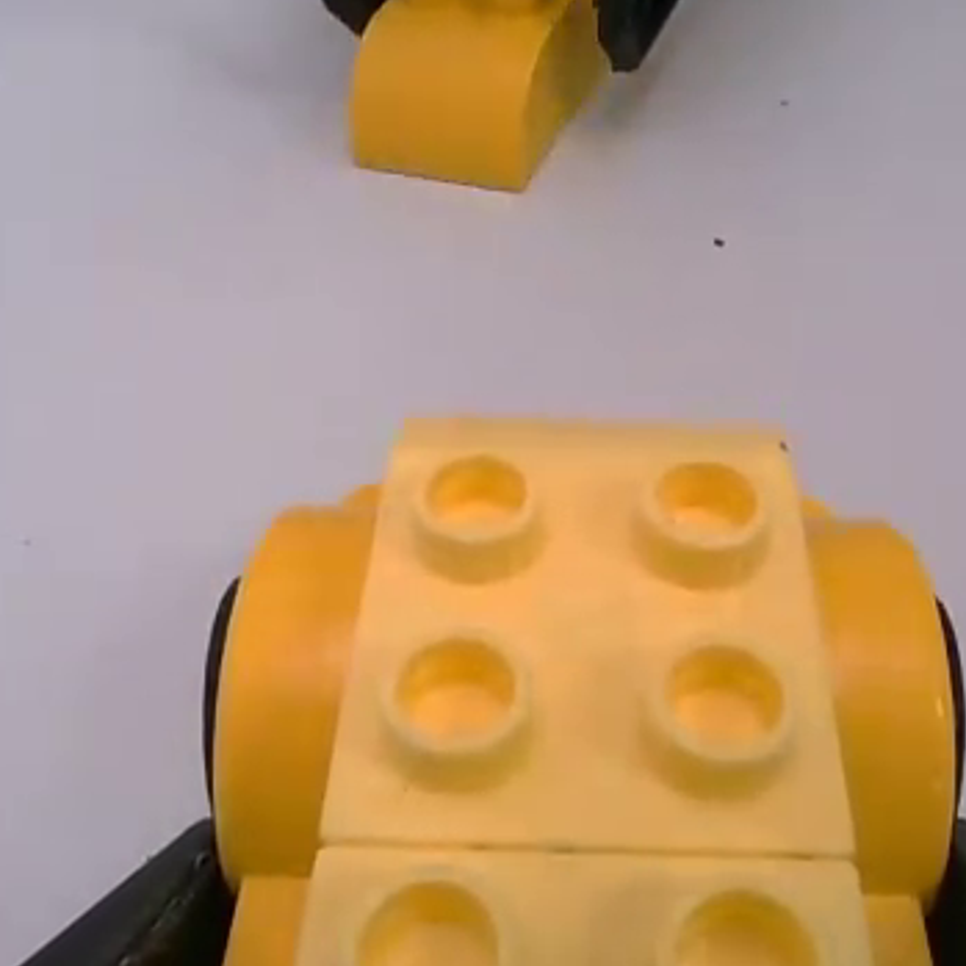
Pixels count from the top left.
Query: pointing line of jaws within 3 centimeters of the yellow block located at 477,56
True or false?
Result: False
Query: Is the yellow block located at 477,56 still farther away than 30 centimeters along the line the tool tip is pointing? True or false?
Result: False
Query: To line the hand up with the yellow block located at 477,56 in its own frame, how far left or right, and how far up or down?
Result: Left by 1.4 centimeters, up by 6.0 centimeters
